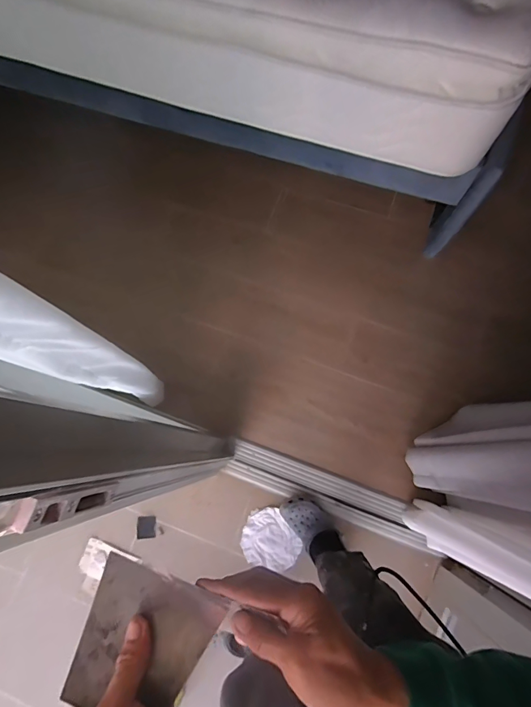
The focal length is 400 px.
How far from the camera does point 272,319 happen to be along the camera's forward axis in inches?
54.69

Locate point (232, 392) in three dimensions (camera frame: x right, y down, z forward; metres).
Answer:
(-0.106, 0.126, 1.304)

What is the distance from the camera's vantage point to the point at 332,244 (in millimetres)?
1487

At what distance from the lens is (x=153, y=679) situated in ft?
0.99

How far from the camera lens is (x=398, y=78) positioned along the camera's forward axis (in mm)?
810

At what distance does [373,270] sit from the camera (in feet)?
4.68

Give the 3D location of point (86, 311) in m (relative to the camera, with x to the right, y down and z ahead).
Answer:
(-0.656, -0.152, 1.469)

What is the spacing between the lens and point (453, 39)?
715mm

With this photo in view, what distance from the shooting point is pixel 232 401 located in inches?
51.14

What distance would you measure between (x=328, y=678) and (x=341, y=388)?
1.05 metres

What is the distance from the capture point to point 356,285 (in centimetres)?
142.6

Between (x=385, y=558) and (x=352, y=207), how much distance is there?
1187mm

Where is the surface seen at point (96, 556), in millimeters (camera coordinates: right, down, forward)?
(-517, 623, 1229)

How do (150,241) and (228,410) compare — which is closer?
(228,410)

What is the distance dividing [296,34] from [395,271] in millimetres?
795

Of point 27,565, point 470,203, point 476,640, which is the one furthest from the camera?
point 27,565

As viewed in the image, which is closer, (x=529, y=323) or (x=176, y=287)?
(x=529, y=323)

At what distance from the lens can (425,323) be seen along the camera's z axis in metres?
1.32

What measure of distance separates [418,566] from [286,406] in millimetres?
607

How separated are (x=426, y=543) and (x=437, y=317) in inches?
27.28

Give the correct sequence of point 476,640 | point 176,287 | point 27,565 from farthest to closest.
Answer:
point 176,287
point 27,565
point 476,640

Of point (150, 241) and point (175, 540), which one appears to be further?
point (150, 241)

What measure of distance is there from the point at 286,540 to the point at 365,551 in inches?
9.32
